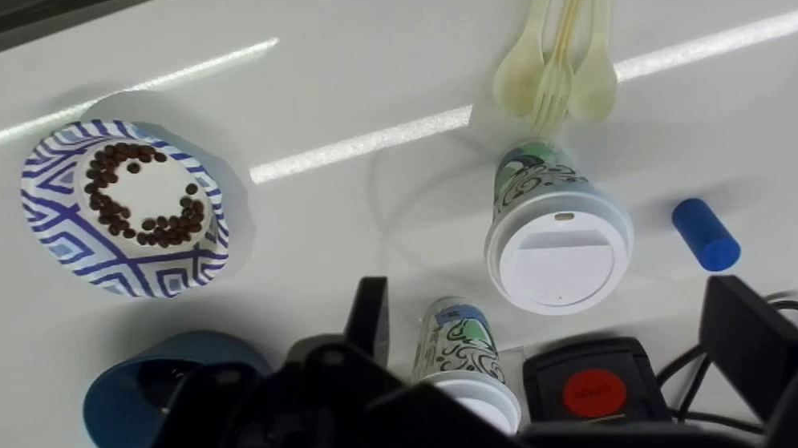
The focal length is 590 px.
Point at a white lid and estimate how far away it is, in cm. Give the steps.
Pixel: (471, 388)
Edge pixels: (447, 371), (519, 419)
Apparent span = √((519 - 447)² + (419 - 371)²) = 87 px
Actual span ≈ 6.2 cm
Distance from the camera = focal length × actual span / apparent span = 590 × 6.2 / 87 = 42.0 cm
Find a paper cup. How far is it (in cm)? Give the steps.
Pixel: (560, 236)
Edge pixels: (497, 287), (593, 186)
Apparent span = √((593 - 497)² + (287 - 186)²) = 139 px
Actual span ≈ 8.3 cm
Distance from the camera = focal length × actual span / apparent span = 590 × 8.3 / 139 = 35.2 cm
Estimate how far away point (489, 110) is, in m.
0.43
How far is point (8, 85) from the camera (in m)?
0.42
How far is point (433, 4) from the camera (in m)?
0.39
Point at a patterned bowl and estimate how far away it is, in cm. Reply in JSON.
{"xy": [135, 269], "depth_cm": 47.8}
